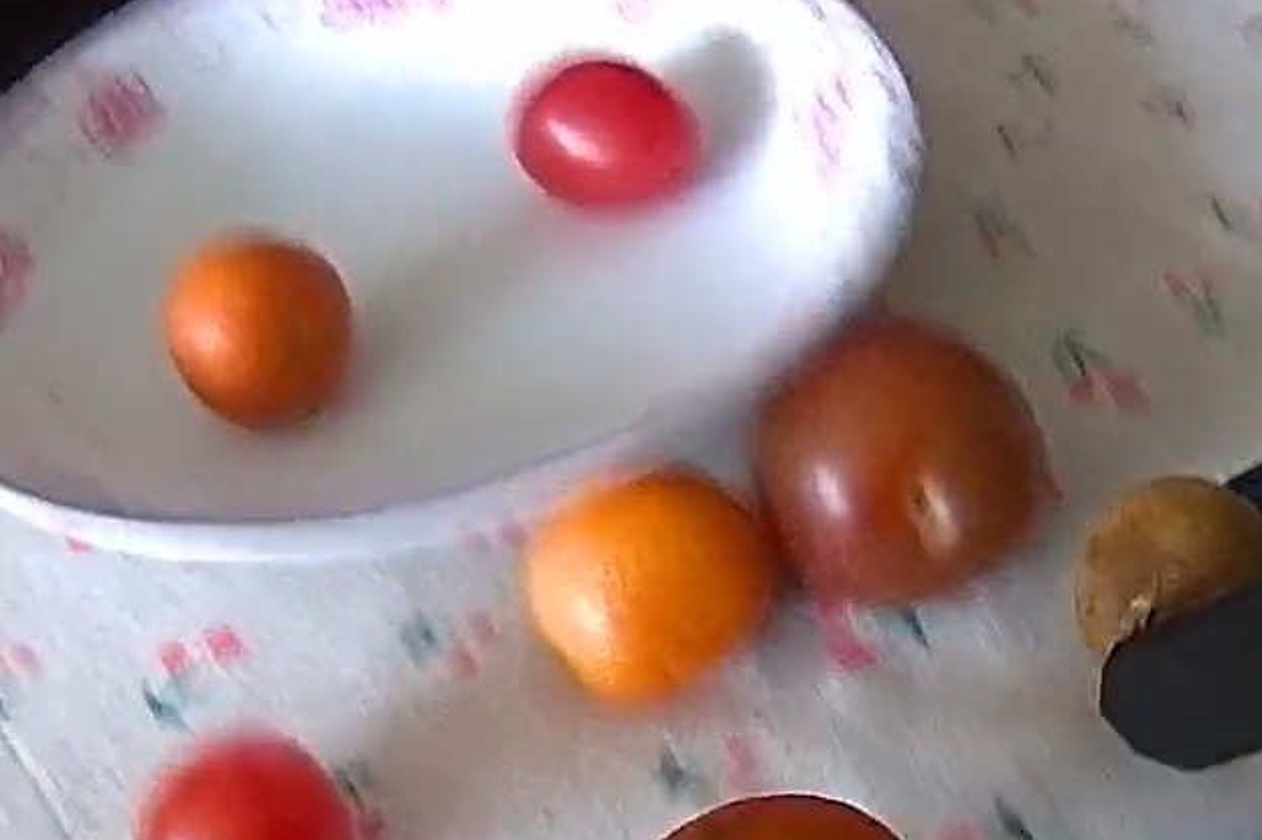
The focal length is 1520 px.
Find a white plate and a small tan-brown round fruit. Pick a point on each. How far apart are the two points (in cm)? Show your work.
White plate: at (329, 90), depth ≈ 29.4 cm
Small tan-brown round fruit: at (1171, 545), depth ≈ 17.7 cm
Gap across the image ≈ 17.0 cm
Depth gap = 29.4 − 17.7 = 11.7 cm
Straight-line distance = √(gap across the image² + depth gap²) = √(17.0² + 11.7²) = 20.6 cm
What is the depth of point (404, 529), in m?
0.188
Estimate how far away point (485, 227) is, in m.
0.270
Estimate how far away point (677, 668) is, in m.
0.201
